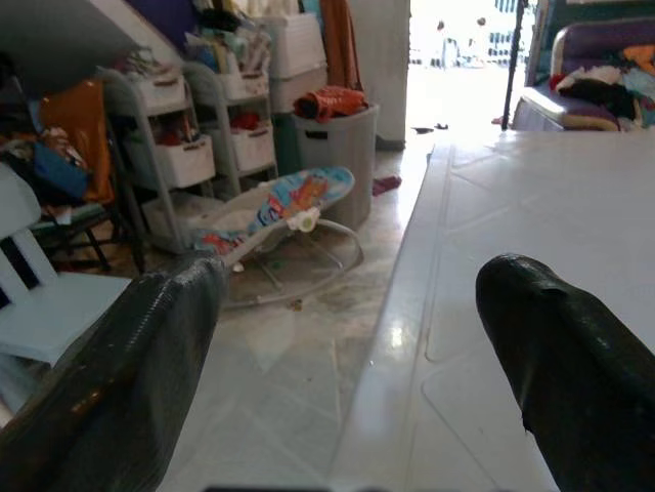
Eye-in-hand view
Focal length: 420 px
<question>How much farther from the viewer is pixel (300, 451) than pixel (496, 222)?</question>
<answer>Approx. 0.542 metres.</answer>
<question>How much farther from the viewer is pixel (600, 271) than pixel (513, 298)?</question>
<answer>Approx. 0.217 metres.</answer>
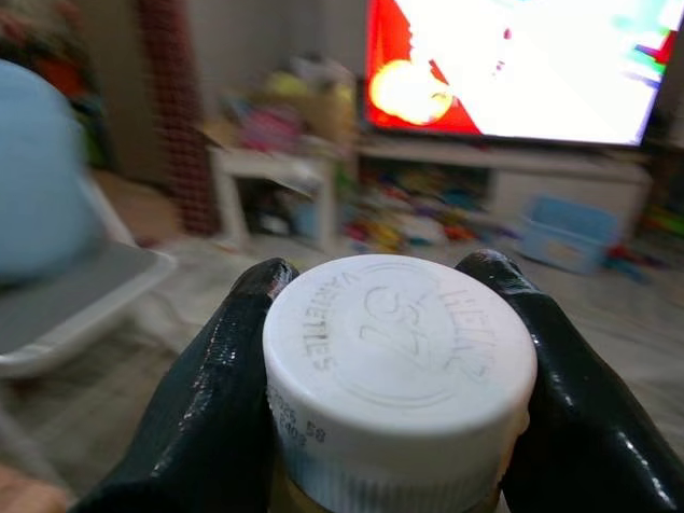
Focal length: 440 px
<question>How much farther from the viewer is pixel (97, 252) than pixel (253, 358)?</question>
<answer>Approx. 0.921 metres.</answer>
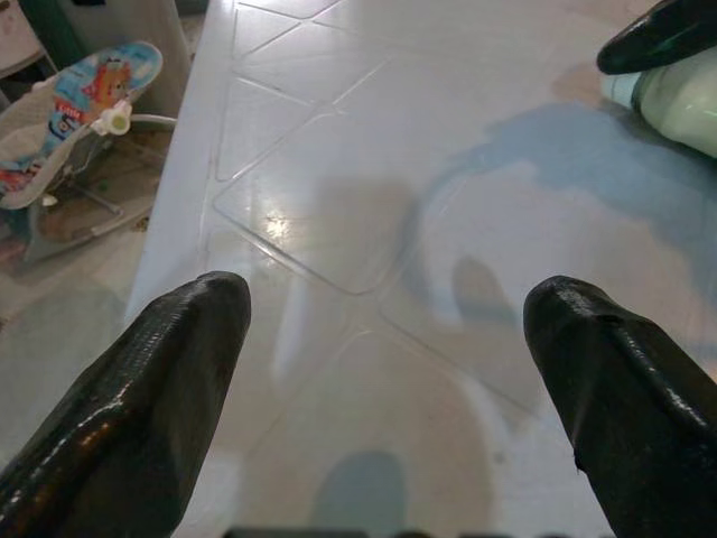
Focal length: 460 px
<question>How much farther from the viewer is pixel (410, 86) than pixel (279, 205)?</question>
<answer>Approx. 0.083 metres.</answer>
